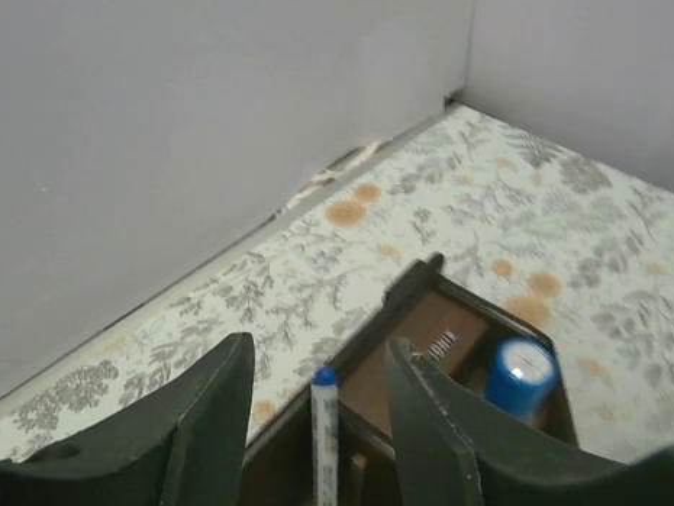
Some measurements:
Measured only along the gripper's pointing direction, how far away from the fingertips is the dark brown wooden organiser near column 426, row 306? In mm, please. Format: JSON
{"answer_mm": 111}
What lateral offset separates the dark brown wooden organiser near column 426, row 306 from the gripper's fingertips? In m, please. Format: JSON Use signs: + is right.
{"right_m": 0.059}
